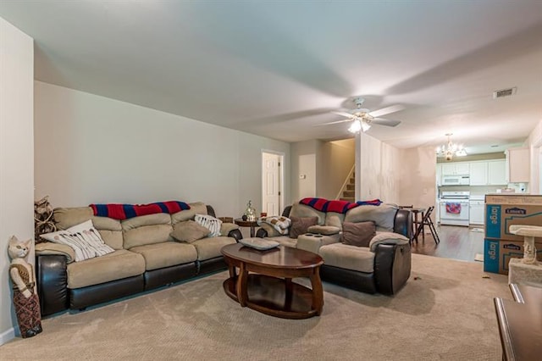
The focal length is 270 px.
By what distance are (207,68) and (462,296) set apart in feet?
12.2

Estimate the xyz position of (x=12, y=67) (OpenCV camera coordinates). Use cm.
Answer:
(-209, -91, 221)

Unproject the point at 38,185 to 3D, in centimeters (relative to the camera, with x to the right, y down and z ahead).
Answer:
(-280, 6, 329)

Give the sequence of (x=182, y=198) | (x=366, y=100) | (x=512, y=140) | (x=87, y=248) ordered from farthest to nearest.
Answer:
(x=512, y=140), (x=182, y=198), (x=366, y=100), (x=87, y=248)

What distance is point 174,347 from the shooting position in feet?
6.72

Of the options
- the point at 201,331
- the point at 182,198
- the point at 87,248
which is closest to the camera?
the point at 201,331

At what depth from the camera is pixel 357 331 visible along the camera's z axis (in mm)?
2268

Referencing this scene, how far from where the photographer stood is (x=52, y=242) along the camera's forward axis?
278cm

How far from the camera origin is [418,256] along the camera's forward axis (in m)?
4.77

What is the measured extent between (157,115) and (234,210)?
7.97 feet

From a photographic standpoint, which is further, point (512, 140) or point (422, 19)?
point (512, 140)

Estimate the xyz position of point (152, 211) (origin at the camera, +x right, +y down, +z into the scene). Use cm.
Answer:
(-170, 44, 392)

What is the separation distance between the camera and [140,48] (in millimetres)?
2490

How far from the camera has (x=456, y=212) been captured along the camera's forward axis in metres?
8.57

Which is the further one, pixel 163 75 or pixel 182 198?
pixel 182 198

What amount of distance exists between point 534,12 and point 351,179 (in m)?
6.52

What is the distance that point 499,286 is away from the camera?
3344 mm

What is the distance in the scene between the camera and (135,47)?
2.48 metres

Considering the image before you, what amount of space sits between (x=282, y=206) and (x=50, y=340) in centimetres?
540

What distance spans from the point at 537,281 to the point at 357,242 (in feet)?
6.39

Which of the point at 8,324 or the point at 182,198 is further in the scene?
the point at 182,198

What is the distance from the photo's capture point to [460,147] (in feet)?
23.1

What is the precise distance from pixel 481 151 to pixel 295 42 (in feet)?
29.7
